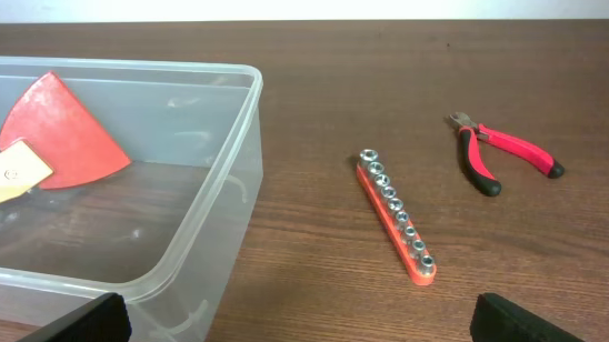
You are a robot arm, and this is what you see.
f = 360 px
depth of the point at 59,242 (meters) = 0.28
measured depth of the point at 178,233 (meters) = 0.17
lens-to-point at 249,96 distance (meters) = 0.24
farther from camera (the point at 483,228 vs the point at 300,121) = point at 300,121
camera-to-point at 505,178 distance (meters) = 0.31
